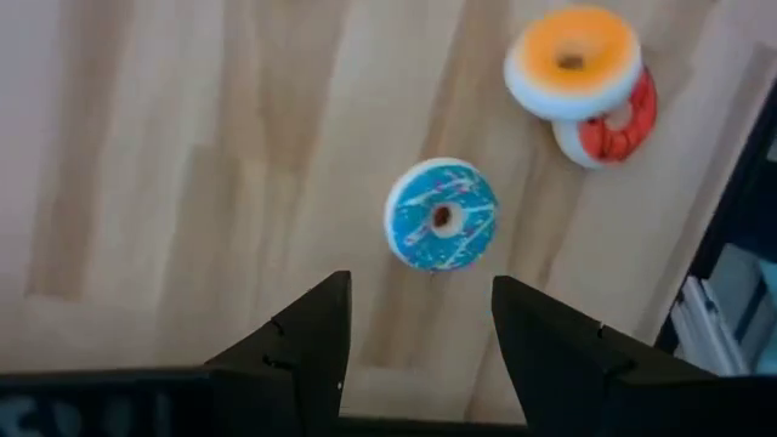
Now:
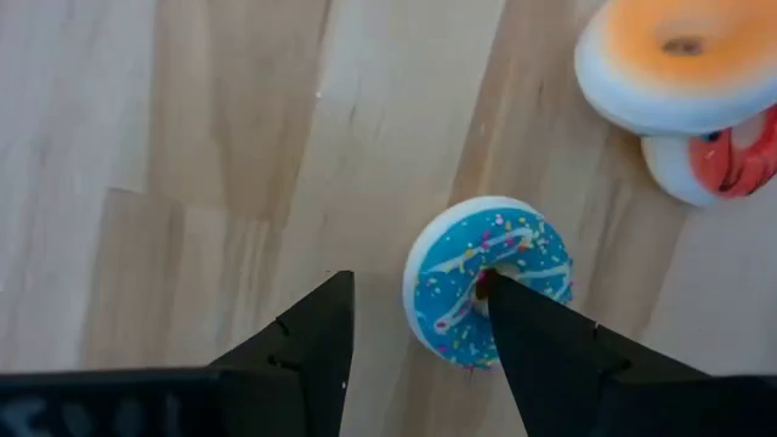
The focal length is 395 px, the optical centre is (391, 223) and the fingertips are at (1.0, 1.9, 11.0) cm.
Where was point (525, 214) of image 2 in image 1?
[465, 169]
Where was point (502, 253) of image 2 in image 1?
[449, 194]
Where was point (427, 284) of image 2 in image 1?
[400, 213]
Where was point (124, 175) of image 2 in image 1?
[201, 132]
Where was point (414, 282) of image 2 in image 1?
[391, 212]
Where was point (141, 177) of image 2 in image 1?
[212, 134]
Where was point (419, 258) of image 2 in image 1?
[395, 196]
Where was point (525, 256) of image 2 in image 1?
[464, 197]
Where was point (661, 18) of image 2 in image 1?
[558, 44]
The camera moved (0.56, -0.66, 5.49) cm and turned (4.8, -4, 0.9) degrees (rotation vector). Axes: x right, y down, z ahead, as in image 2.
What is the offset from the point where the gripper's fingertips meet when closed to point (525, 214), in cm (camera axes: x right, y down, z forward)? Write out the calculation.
Same point in image 1: (465, 169)
Lens distortion: small
Corrected for the turn = (465, 169) rotated by (-4.8, 4, -0.9) degrees = (493, 200)
Disparity in x = 493 - 525 = -32 px
Pixels from centre = 493 - 391 = 102 px
Depth = (focal length × move right - pixels from centre × move ahead) / disparity = (395 × 0.56 - 102 × 5.49) / (-32) = (221.2 - 559.98) / (-32) = -338.78 / (-32) = 10.6 cm
Right of the camera = (x - centre x) × depth / focal length = (525 - 391) × 10.6 / 395 = 3.6 cm
Down from the camera = (y - centre y) × depth / focal length = (214 - 223) × 10.6 / 395 = -0.2 cm
Offset = (right, down, depth) - fingertips = (3.6, -0.2, 10.6) - (1.0, 1.9, 11.0) = (2.6, -2.1, -0.4) cm
Between the fingers? no
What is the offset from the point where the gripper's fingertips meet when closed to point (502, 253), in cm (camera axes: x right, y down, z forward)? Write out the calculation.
Same point in image 1: (449, 194)
Lens distortion: small
Corrected for the turn = (449, 194) rotated by (-4.8, 4, -0.9) degrees = (477, 226)
Disparity in y = 226 - 253 = -27 px
Pixels from centre = 226 - 223 = 3 px
Depth = (focal length × move down - pixels from centre × move ahead) / disparity = (395 × (-0.66) - 3 × 5.49) / (-27) = (-260.7 - 16.47) / (-27) = -277.17 / (-27) = 10.3 cm
Right of the camera = (x - centre x) × depth / focal length = (502 - 391) × 10.3 / 395 = 2.9 cm
Down from the camera = (y - centre y) × depth / focal length = (253 - 223) × 10.3 / 395 = 0.8 cm
Offset = (right, down, depth) - fingertips = (2.9, 0.8, 10.3) - (1.0, 1.9, 11.0) = (1.9, -1.1, -0.7) cm
Between the fingers? maybe
